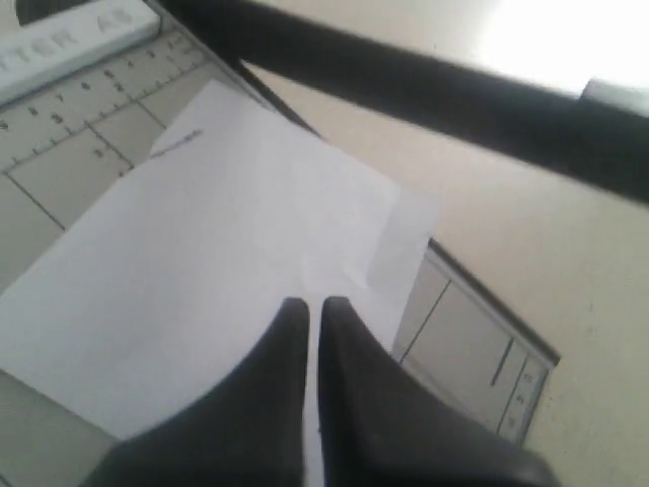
Answer this for the image: the spot at (406,272) closer to the camera than the spot at (211,371)? Answer in JSON.

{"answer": false}

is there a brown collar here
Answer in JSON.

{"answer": false}

camera to the paper at pixel (204,255) distance pls
Report lengths in centimeters. Answer in JSON.

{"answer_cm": 16.4}

